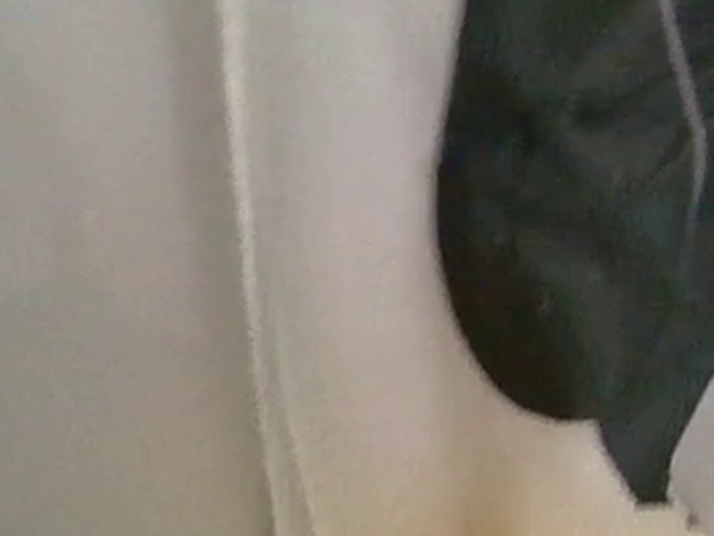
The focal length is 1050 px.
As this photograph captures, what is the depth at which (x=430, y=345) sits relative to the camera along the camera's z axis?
0.084 m

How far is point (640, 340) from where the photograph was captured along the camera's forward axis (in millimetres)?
84

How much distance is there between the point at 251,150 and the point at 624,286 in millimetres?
31

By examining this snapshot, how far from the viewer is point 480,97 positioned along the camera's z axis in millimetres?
79

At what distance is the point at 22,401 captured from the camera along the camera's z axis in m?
0.070

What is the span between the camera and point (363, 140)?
7.9 centimetres

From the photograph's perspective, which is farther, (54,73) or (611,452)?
(611,452)

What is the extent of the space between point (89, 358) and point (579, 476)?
4.2 cm

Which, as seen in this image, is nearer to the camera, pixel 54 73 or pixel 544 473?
pixel 54 73

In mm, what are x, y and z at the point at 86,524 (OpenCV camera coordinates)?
(-18, 17, 73)

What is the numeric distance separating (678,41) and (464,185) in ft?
0.066

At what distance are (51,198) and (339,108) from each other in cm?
2.2

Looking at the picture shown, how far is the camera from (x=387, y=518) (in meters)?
0.086

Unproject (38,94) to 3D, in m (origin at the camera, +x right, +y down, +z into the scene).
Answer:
(-0.019, -0.011, 0.067)

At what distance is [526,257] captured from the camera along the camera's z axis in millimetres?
82

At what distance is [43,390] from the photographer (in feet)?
0.231

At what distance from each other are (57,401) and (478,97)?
37 millimetres

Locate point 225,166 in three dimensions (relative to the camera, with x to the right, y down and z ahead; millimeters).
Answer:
(-9, -7, 74)

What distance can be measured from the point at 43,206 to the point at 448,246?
30 millimetres

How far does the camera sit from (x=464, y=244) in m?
0.082
